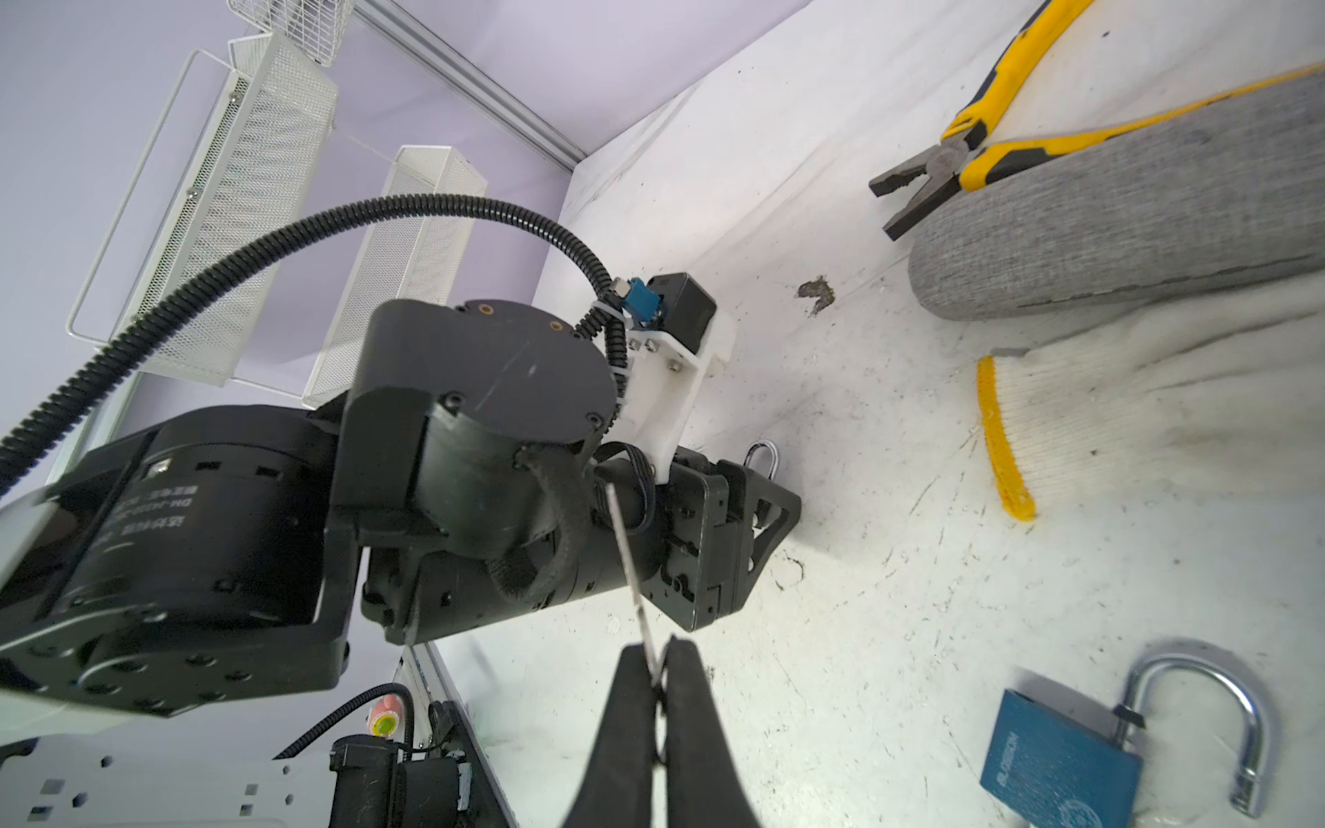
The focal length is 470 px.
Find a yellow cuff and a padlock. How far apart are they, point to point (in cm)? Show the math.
Yellow cuff: pixel (1018, 504), depth ≈ 19.1 cm
Padlock: pixel (1065, 774), depth ≈ 15.7 cm
Difference in the image plane ≈ 7.9 cm
Depth difference = 19.1 − 15.7 = 3.4 cm
Distance = √(difference in the image plane² + depth difference²) = √(7.9² + 3.4²) = 8.6 cm
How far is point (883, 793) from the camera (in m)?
0.205
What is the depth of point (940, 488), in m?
0.224
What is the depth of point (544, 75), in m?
0.654
